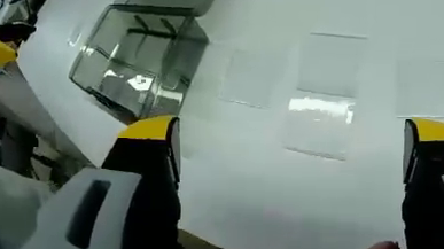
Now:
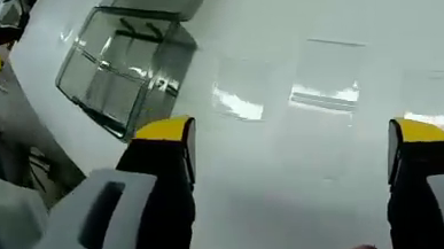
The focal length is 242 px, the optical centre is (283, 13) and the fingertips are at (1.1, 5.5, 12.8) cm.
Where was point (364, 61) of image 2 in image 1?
[363, 53]
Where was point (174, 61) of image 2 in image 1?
[187, 54]
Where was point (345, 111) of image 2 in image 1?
[346, 99]
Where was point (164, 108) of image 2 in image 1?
[177, 97]
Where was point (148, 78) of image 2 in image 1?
[161, 70]
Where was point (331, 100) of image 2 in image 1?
[333, 89]
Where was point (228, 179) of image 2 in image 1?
[235, 167]
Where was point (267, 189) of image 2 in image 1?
[272, 175]
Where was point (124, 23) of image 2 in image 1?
[138, 20]
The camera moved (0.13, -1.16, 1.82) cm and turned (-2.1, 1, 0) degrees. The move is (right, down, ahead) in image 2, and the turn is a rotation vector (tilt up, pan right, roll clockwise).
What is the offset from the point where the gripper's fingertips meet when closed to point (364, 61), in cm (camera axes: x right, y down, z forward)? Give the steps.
In image 1: (363, 53)
Lens distortion: too large to triangulate
Depth by eye ≈ 18.3 cm
Right of the camera ≈ 6.4 cm
Down from the camera ≈ 3.8 cm
Offset = (right, down, depth) - fingertips = (6.4, 3.8, 18.3) - (1.1, 5.5, 12.8) = (5.3, -1.7, 5.5) cm
Between the fingers? no
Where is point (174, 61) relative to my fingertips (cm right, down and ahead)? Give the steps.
In image 1: (187, 54)
Lens distortion: too large to triangulate
Depth by eye ≈ 19.2 cm
Right of the camera ≈ -9.5 cm
Down from the camera ≈ 4.2 cm
Offset = (right, down, depth) - fingertips = (-9.5, 4.2, 19.2) - (1.1, 5.5, 12.8) = (-10.6, -1.3, 6.4) cm
Between the fingers? no
